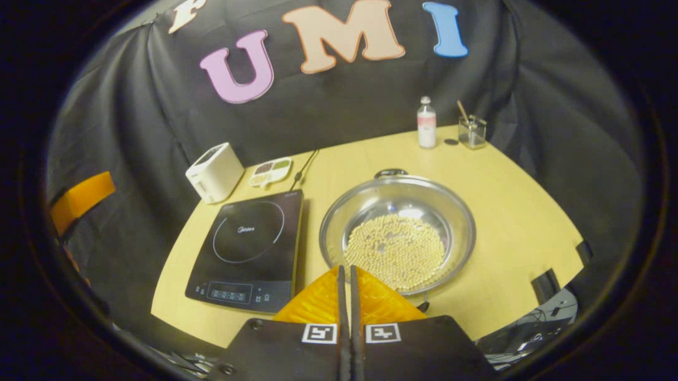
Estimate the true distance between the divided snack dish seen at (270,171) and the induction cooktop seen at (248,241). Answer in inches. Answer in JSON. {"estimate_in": 15.6}
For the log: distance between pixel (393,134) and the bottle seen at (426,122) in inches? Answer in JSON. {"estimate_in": 8.4}
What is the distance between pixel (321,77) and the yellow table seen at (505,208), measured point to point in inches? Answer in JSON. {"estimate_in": 27.7}
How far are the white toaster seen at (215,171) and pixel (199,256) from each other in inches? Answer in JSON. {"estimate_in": 13.8}
